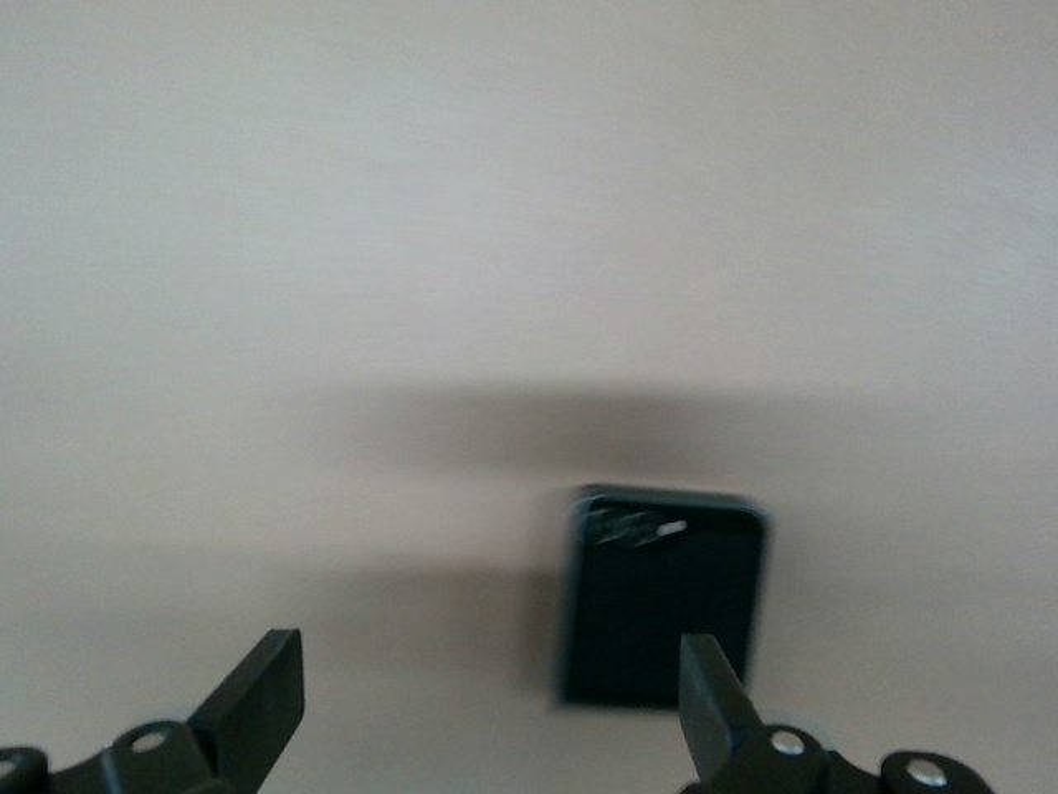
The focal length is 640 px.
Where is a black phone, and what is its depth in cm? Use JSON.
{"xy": [667, 563], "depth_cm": 22.2}
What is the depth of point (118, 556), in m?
0.238
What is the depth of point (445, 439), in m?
0.236
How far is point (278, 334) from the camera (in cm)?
22.8
